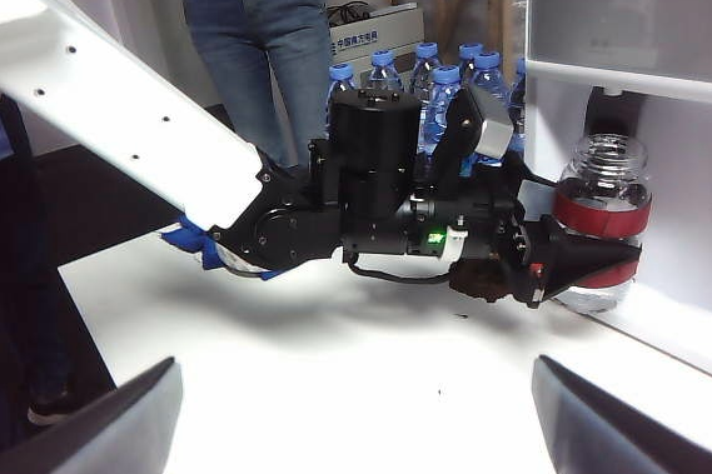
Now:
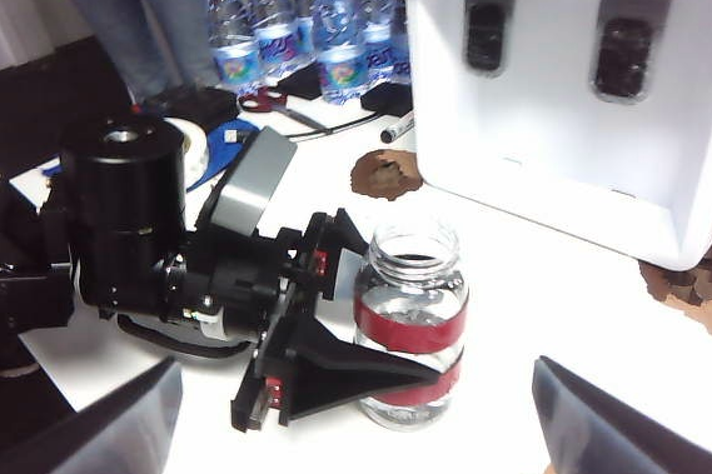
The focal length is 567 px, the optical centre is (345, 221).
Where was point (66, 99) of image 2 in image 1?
hidden
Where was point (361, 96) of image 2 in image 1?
hidden
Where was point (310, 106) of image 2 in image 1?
hidden
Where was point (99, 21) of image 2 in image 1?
[230, 95]
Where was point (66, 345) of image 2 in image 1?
hidden
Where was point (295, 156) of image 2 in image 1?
hidden
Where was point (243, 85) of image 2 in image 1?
hidden
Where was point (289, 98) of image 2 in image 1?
hidden
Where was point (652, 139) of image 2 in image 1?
out of view
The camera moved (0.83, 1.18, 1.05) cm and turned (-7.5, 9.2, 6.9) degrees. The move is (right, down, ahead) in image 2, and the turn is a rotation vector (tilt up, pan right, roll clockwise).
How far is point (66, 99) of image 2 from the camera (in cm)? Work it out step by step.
Match in image 1: hidden, so can't triangulate
Estimated depth ~ 278.8 cm
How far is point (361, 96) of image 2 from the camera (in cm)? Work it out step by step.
Match in image 1: hidden, so can't triangulate
Estimated depth ~ 75.3 cm
